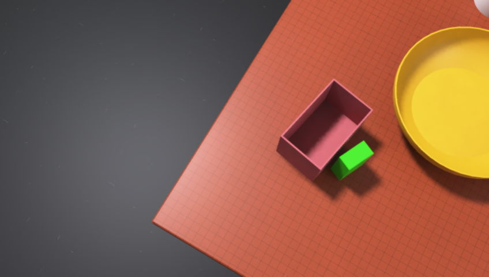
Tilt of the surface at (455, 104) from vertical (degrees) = 90
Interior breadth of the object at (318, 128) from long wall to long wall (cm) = 6.4
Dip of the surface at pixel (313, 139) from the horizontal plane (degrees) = 0
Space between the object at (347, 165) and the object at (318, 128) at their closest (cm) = 0.7
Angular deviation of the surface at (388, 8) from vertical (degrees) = 90
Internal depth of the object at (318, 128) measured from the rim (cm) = 6.8
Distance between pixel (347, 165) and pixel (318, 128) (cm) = 9.6
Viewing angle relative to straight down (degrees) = 18
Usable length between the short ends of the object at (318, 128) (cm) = 10.8
